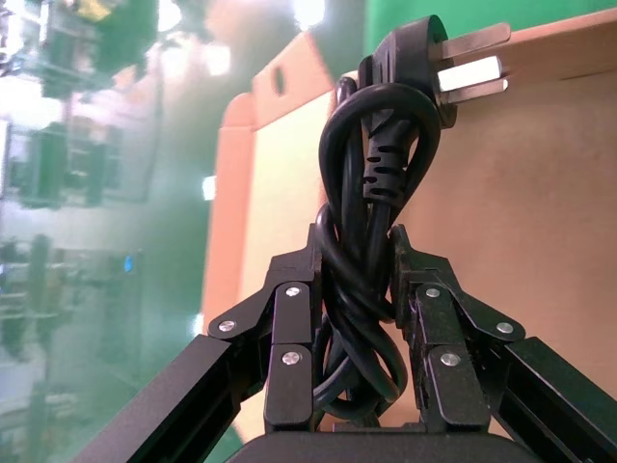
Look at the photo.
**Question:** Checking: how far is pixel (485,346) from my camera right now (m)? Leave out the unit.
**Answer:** 0.108

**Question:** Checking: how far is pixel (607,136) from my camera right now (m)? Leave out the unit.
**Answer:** 0.202

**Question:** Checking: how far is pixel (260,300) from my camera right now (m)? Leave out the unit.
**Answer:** 0.121

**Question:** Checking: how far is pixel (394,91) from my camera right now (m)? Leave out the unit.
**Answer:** 0.129

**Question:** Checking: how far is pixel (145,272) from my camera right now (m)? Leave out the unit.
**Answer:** 0.570

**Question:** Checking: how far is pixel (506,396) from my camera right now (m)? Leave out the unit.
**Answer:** 0.103

